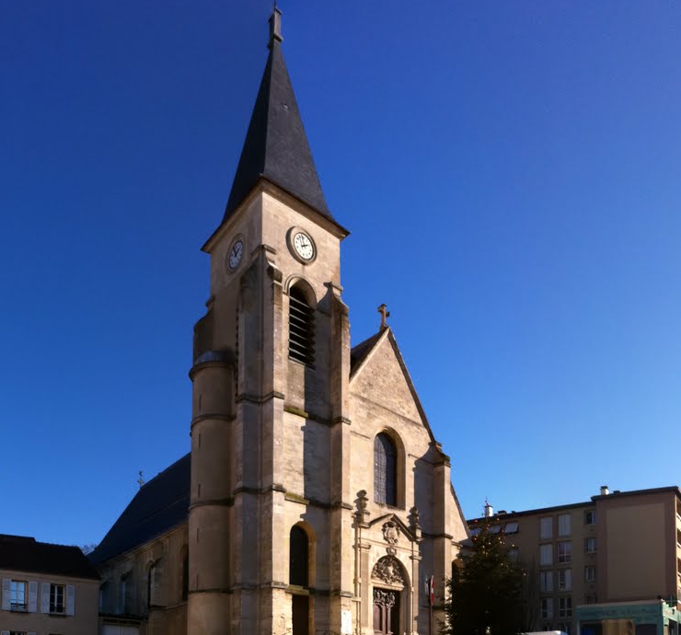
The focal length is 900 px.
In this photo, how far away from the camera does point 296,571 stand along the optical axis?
34386 millimetres

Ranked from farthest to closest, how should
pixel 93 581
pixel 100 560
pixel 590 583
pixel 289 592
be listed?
1. pixel 590 583
2. pixel 100 560
3. pixel 93 581
4. pixel 289 592

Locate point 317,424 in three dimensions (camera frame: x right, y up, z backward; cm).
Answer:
(-93, -441, -3665)

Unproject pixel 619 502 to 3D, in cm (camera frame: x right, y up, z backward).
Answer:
(1967, -1300, -6244)

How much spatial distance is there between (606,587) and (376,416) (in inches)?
1202

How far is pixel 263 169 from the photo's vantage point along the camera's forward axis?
39.4 meters

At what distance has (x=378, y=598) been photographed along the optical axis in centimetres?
3706

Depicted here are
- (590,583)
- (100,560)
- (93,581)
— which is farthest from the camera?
(590,583)

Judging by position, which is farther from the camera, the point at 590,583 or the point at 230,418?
the point at 590,583

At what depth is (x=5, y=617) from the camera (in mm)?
35931

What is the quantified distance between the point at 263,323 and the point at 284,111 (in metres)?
13.0

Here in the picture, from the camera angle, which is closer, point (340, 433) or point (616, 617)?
point (340, 433)

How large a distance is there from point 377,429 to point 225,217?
39.4 feet

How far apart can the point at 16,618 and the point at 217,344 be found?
14.1 m

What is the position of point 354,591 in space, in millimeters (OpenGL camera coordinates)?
(569, -10954, -35356)

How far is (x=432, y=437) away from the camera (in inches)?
1678

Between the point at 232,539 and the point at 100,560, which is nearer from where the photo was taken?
the point at 232,539

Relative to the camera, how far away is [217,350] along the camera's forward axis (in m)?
38.1

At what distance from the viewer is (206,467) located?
3503 centimetres

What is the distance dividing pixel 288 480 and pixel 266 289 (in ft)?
25.4

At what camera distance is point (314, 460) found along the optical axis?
35895 millimetres

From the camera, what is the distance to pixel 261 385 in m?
35.0

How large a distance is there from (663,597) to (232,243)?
37836 millimetres
